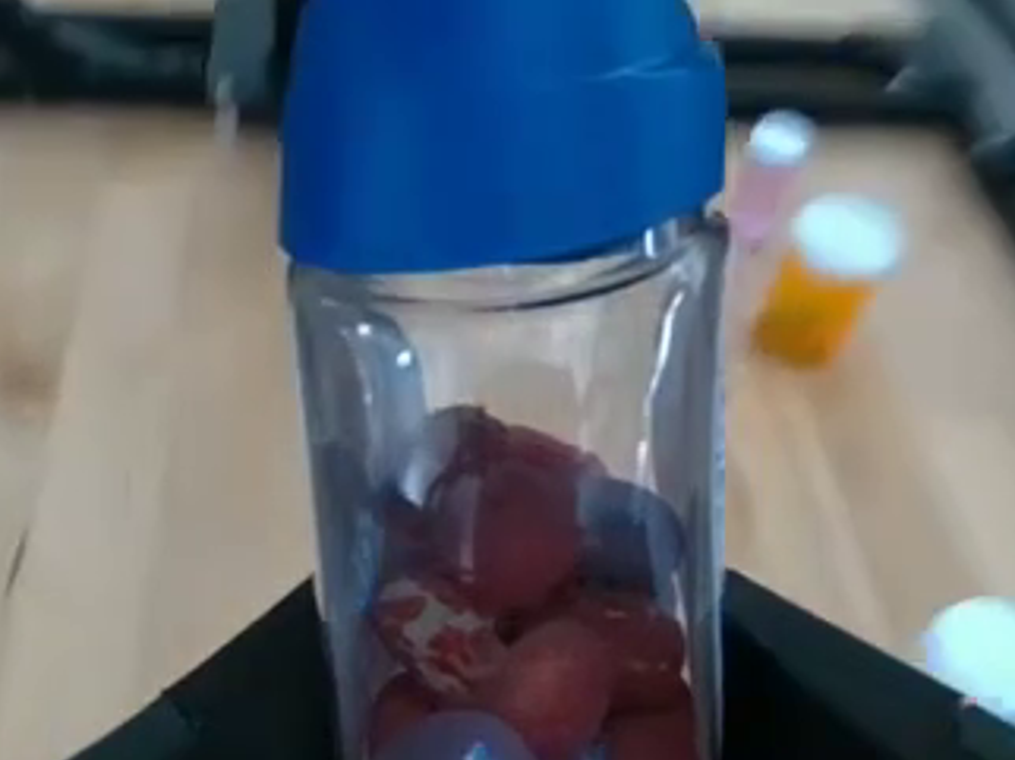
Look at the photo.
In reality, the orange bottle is 4 cm wide.
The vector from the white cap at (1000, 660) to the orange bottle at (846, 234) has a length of 21 cm.
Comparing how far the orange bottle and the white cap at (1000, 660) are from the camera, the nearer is the white cap.
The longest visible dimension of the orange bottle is 8 cm.
